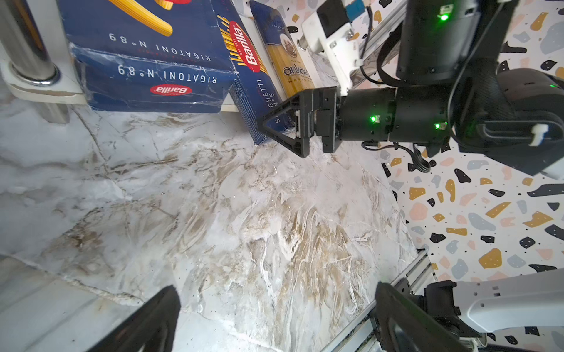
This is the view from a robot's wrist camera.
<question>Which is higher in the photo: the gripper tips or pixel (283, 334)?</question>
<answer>The gripper tips</answer>
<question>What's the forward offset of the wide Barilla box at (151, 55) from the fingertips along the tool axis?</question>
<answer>143 millimetres</answer>
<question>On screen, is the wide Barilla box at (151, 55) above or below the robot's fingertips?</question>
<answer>Above</answer>
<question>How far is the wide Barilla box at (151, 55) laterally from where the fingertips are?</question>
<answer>Left 113 millimetres</answer>
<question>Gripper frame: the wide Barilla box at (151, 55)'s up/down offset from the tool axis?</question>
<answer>Up 103 millimetres</answer>
